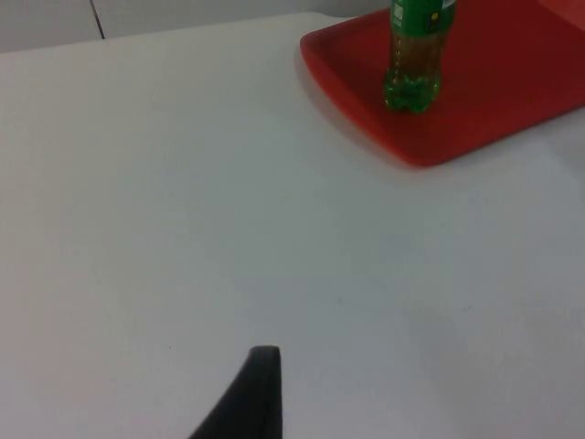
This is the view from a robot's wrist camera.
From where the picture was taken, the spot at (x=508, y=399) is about 0.409 m away.
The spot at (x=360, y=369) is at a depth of 0.426 m.
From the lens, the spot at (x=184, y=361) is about 0.434 m away.
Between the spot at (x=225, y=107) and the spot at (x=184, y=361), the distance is 0.311 m.
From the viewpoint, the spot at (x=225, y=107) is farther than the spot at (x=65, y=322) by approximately 0.173 m.
